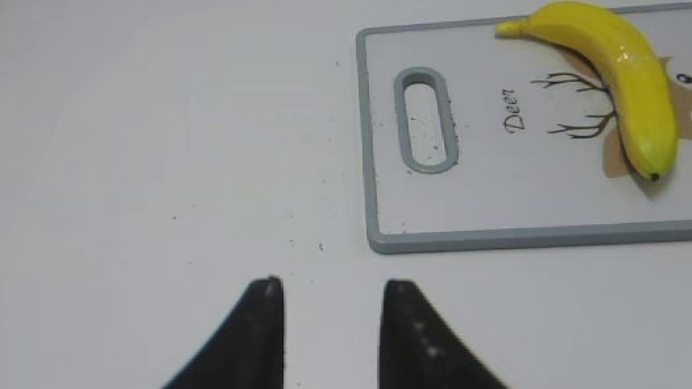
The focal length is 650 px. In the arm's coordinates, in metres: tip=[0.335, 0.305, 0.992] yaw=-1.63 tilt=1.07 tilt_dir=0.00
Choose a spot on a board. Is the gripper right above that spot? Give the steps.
Board: at (488, 210)
Spot straight below the gripper: below the picture
Error right in the picture ≈ 0.078 m
Error up in the picture ≈ 0.189 m
Picture right, in the arm's axes = (cos(yaw), sin(yaw)) = (cos(-1.63), sin(-1.63)) = (-0.059, -0.998)
Picture up, in the arm's axes = (-sin(yaw), cos(yaw)) = (0.998, -0.059)
Move = error right × picture right + error up × picture up = 0.078 × (-0.059, -0.998) + 0.189 × (0.998, -0.059) = (0.184, -0.089) m
New position = tip + move = (0.335, 0.305) + (0.184, -0.089) = (0.519, 0.216) m
Distance to move = √(0.184² + (-0.089)²) = 0.204 m
Lined up (within 0.02 m)? 0.204 ≥ 0.02, so no
